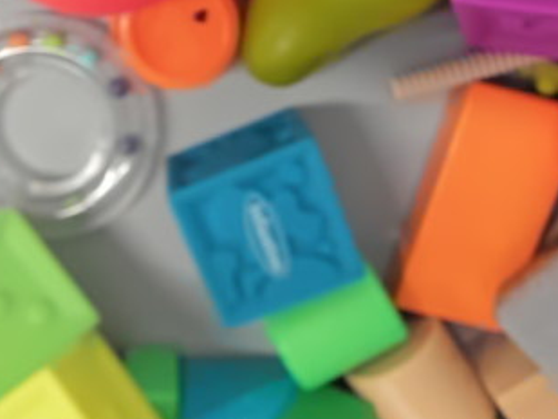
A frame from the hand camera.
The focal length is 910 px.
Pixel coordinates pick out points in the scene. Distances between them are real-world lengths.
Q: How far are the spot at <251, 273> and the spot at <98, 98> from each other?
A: 0.089 metres.
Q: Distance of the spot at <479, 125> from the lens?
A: 0.342 metres.
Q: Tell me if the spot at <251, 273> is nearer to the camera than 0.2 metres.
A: No.
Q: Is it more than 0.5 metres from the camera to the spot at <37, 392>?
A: No.
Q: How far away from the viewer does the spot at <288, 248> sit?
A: 0.315 metres.
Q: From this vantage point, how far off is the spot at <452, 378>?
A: 0.355 metres.
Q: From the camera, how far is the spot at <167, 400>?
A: 0.336 metres.
